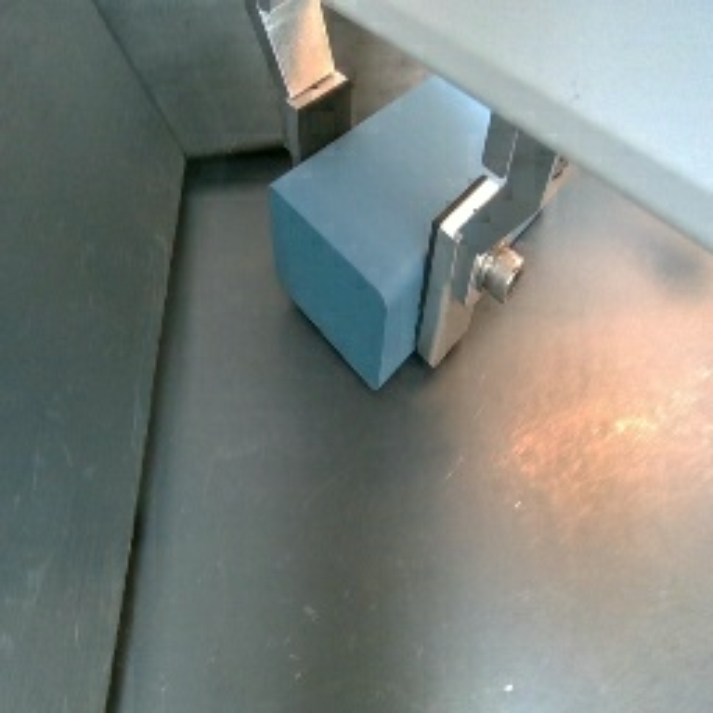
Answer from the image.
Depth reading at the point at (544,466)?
Approximately 12.2 centimeters
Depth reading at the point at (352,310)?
Approximately 12.6 centimeters
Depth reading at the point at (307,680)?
Approximately 9.8 centimeters
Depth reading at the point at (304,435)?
Approximately 12.8 centimeters
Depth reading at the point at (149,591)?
Approximately 10.7 centimeters
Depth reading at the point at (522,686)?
Approximately 9.6 centimeters
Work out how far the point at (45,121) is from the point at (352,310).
Approximately 10.4 centimeters
